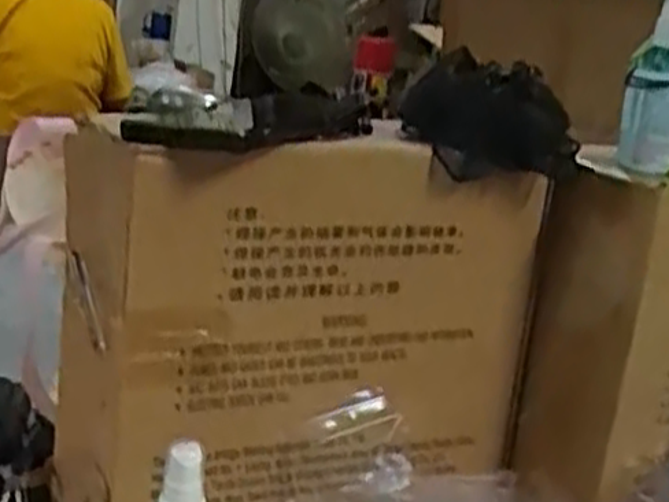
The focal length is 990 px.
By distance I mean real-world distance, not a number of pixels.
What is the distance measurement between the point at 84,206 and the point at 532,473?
0.35 meters

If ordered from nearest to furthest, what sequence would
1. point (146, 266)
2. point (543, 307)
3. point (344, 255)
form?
point (146, 266) < point (344, 255) < point (543, 307)

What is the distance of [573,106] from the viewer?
153.3 centimetres

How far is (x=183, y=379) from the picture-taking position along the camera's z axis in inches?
21.97

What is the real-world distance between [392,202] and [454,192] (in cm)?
4.3

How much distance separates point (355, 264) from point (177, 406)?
5.27 inches

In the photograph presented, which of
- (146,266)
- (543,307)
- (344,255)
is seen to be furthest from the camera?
(543,307)

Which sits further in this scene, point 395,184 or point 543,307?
point 543,307

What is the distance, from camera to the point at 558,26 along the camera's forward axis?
58.96 inches

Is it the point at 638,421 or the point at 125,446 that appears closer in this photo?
the point at 125,446

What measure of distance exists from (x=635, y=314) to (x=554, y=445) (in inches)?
4.56

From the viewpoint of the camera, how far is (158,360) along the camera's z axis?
0.55 meters

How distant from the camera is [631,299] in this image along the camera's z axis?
0.61 meters

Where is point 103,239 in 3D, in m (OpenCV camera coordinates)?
(-0.139, -0.007, 0.590)

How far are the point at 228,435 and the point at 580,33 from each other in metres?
1.09

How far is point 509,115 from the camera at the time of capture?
600 mm

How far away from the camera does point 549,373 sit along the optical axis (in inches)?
26.89

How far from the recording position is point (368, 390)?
2.054 ft

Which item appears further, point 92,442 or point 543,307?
point 543,307

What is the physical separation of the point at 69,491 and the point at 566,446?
325mm

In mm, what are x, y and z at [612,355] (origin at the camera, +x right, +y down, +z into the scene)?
(175, 66, 634)

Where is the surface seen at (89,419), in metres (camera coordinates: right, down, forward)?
(-0.148, 0.101, 0.592)

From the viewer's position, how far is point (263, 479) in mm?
606
